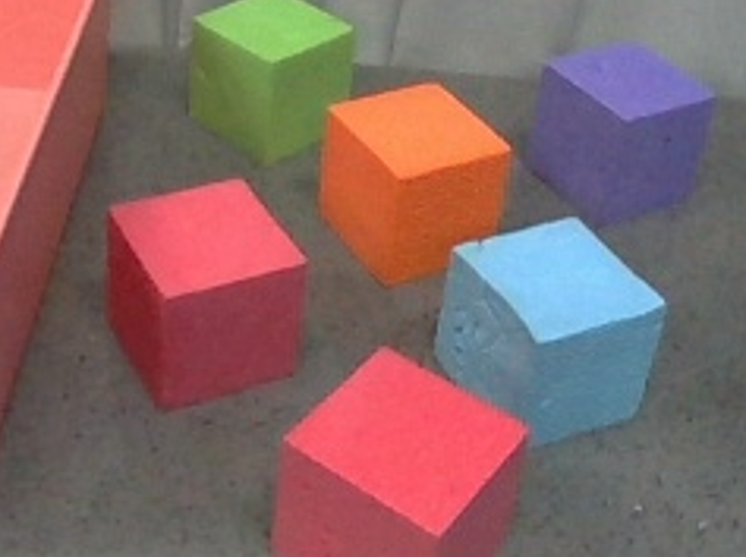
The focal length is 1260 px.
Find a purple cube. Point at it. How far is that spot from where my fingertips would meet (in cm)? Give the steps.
Where the fingertips would meet: at (368, 413), depth ≈ 10.2 cm
Purple cube: at (624, 121), depth ≈ 57.7 cm
Ahead = object depth - fingertip depth = 57.7 - 10.2 = 47.5 cm
Right of the fingertips ≈ 16.6 cm
Down from the fingertips ≈ -4.8 cm
Distance = sqrt(ahead^2 + right^2 + down^2) = sqrt(47.5^2 + 16.6^2 + (-4.8)^2) = 50.5 cm
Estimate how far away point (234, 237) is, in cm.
48.3
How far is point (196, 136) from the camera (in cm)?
65.9
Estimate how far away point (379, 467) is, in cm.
38.8
